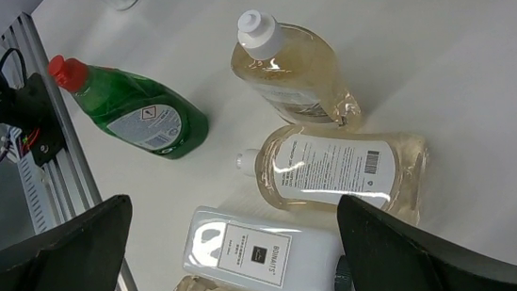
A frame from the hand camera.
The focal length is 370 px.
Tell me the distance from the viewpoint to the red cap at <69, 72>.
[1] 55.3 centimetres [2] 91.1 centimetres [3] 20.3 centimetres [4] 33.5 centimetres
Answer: [4]
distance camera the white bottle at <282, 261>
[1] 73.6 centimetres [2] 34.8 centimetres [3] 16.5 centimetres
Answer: [2]
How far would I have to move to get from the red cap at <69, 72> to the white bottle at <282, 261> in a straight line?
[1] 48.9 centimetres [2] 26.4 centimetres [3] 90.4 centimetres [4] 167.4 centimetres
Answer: [2]
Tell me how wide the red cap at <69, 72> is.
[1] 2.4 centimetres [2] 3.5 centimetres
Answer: [2]
